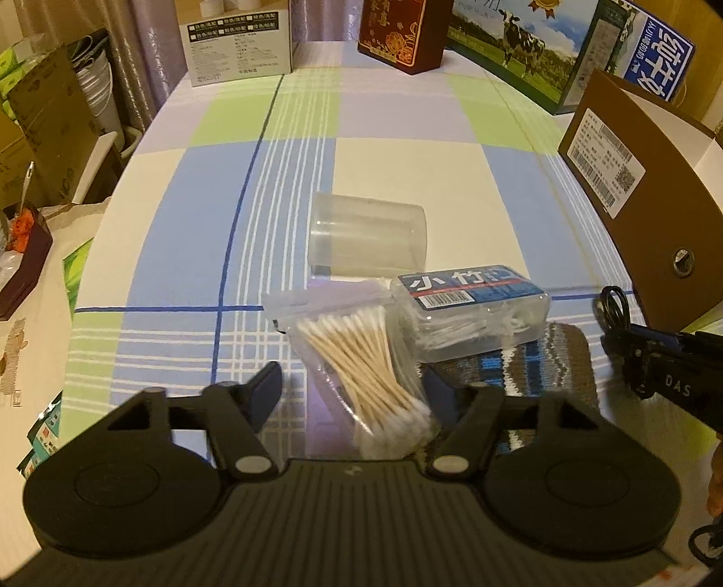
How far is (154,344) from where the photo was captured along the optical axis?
18.9 centimetres

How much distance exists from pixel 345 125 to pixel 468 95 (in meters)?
0.18

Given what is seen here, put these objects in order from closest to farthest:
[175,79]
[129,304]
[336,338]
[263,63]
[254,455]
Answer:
[254,455]
[336,338]
[129,304]
[263,63]
[175,79]

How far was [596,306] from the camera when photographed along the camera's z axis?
0.22 m

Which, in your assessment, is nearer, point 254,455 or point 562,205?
point 254,455

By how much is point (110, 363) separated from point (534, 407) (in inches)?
9.31

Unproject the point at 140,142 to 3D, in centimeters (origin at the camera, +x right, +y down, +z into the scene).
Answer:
(-23.3, -15.7, 28.8)

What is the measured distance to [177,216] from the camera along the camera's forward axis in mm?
240

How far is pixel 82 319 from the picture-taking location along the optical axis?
19.1 cm

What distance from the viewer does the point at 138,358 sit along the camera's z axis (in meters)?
0.18

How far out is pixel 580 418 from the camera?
7.0cm

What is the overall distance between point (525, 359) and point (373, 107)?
0.951 ft

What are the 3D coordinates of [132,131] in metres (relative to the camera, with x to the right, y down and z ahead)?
(-0.958, -0.673, 1.105)

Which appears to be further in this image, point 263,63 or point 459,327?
point 263,63

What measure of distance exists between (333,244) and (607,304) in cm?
21.2

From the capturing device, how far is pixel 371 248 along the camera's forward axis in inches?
8.58

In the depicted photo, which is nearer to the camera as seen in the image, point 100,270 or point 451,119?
point 100,270

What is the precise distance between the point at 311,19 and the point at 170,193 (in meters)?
1.16

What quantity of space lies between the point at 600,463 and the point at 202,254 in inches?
9.63

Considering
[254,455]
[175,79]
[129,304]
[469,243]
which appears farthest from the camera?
[175,79]

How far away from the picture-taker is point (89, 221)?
0.57 meters

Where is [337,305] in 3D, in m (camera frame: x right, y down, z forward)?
(-0.008, 0.009, 0.171)

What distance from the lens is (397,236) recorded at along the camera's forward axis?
0.714ft
